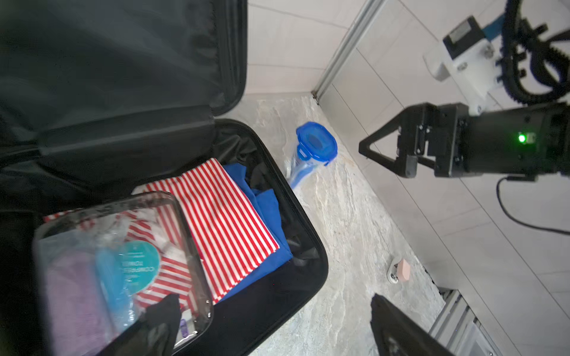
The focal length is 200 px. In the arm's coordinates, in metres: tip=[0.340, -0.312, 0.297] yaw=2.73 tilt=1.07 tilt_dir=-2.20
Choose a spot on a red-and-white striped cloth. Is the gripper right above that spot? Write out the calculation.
Red-and-white striped cloth: at (236, 242)
Going straight down, the gripper lands at: (213, 316)
Gap right in the picture ≈ 0.020 m
Gap up in the picture ≈ 0.094 m
Picture right, in the arm's axes = (cos(yaw), sin(yaw)) = (cos(2.73), sin(2.73)) = (-0.916, 0.400)
Picture up, in the arm's axes = (-sin(yaw), cos(yaw)) = (-0.400, -0.916)
Move = gap right × picture right + gap up × picture up = 0.020 × (-0.916, 0.400) + 0.094 × (-0.400, -0.916) = (-0.056, -0.078) m
New position = tip + move = (0.340, -0.312) + (-0.056, -0.078) = (0.284, -0.390) m
Distance to move = √((-0.056)² + (-0.078)²) = 0.096 m
Lined up (within 0.02 m)? 0.096 ≥ 0.02, so no
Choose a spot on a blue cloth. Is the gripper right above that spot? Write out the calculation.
Blue cloth: at (264, 200)
Going straight down, the gripper lands at: (213, 316)
Gap right in the picture ≈ 0.058 m
Gap up in the picture ≈ 0.162 m
Picture right, in the arm's axes = (cos(yaw), sin(yaw)) = (cos(2.73), sin(2.73)) = (-0.916, 0.400)
Picture up, in the arm's axes = (-sin(yaw), cos(yaw)) = (-0.400, -0.916)
Move = gap right × picture right + gap up × picture up = 0.058 × (-0.916, 0.400) + 0.162 × (-0.400, -0.916) = (-0.118, -0.125) m
New position = tip + move = (0.340, -0.312) + (-0.118, -0.125) = (0.222, -0.437) m
Distance to move = √((-0.118)² + (-0.125)²) = 0.172 m
Lined up (within 0.02 m)? 0.172 ≥ 0.02, so no
